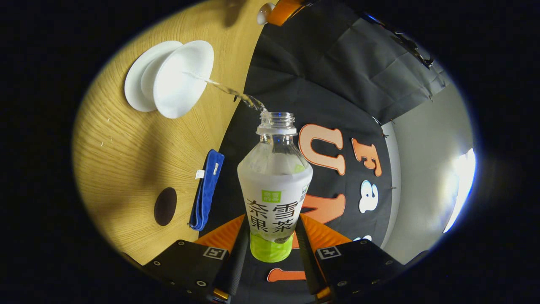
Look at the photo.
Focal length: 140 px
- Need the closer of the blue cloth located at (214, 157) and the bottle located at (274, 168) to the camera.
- the bottle
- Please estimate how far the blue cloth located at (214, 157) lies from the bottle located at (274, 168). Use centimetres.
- Close to 41.6 centimeters.
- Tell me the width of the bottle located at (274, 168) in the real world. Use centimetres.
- Something like 4.8 centimeters.
